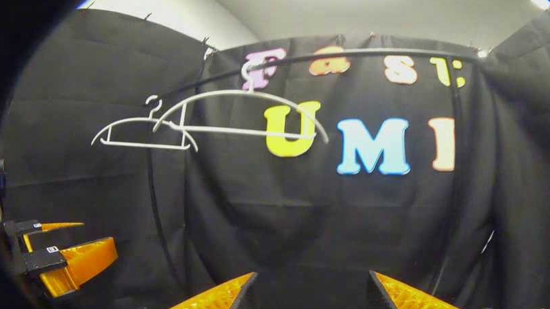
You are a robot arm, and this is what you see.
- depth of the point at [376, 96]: 96.8 centimeters.
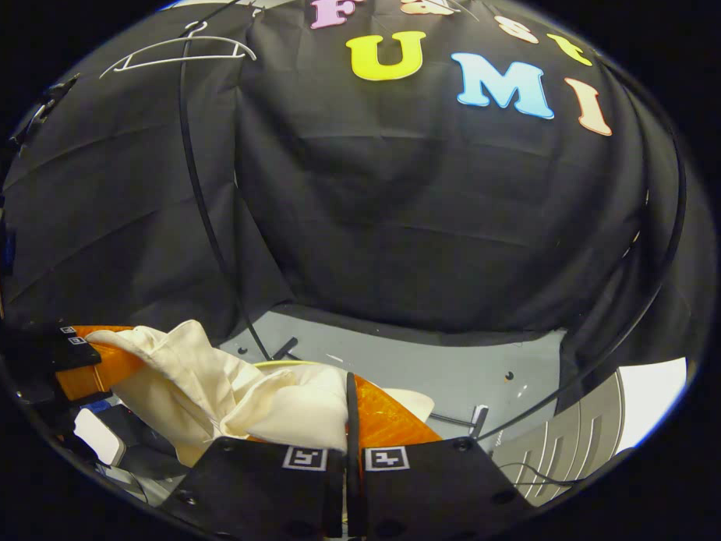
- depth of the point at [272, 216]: 91.8 centimeters.
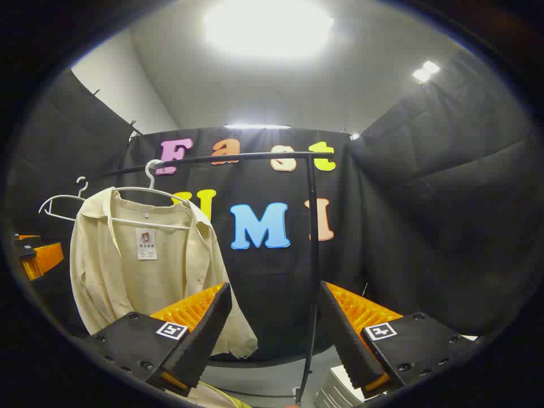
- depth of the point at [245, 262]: 96.1 centimeters.
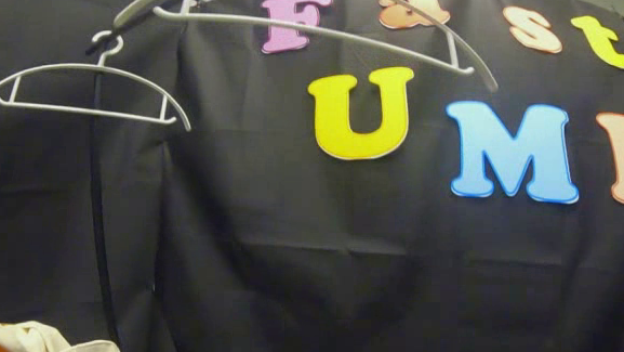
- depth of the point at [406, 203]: 86.4 centimeters.
